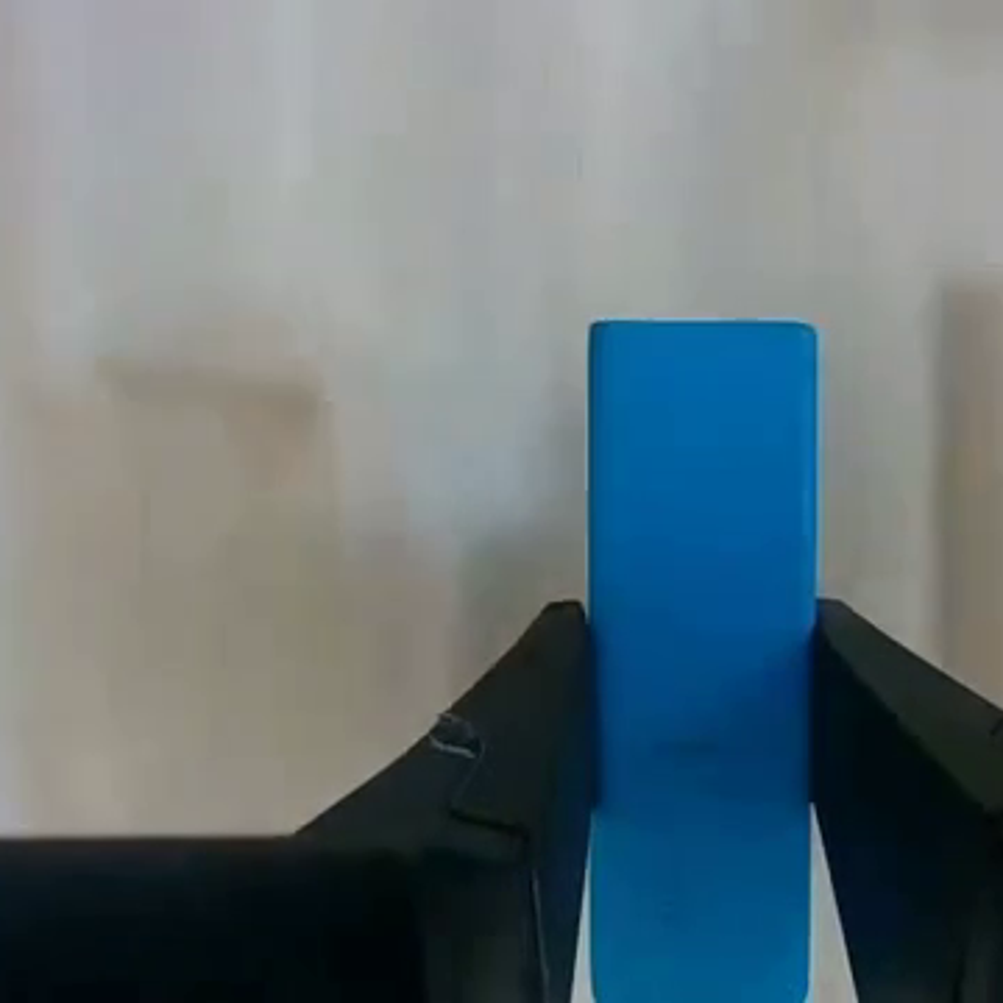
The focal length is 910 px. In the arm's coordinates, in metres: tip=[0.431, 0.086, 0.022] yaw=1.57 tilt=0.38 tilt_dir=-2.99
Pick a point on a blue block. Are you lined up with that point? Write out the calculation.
Blue block: pixel (697, 530)
Spot straight below the gripper: (712, 647)
Error right in the image ≈ -0.002 m
Error up in the image ≈ 0.015 m
Image right, in the arm's axes = (cos(yaw), sin(yaw)) = (cos(1.57), sin(1.57)) = (0.001, 1.000)
Image up, in the arm's axes = (-sin(yaw), cos(yaw)) = (-1.000, 0.001)
Move = error right × image right + error up × image up = -0.002 × (0.001, 1.000) + 0.015 × (-1.000, 0.001) = (-0.015, -0.002) m
Goal = tip + move = (0.431, 0.086) + (-0.015, -0.002) = (0.416, 0.084) m
Distance to move = √((-0.015)² + (-0.002)²) = 0.015 m
Lined up (within 0.02 m)? 0.015 < 0.02, so yes
